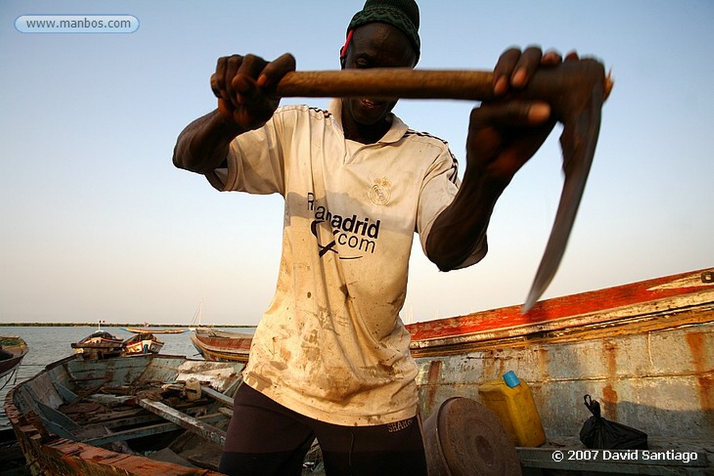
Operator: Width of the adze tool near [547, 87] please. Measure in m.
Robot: It measures about 0.382m.
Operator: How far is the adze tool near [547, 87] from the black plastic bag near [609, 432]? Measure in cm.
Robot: I'd say 165.8cm.
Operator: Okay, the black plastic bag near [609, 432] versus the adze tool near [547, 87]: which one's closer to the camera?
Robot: the adze tool
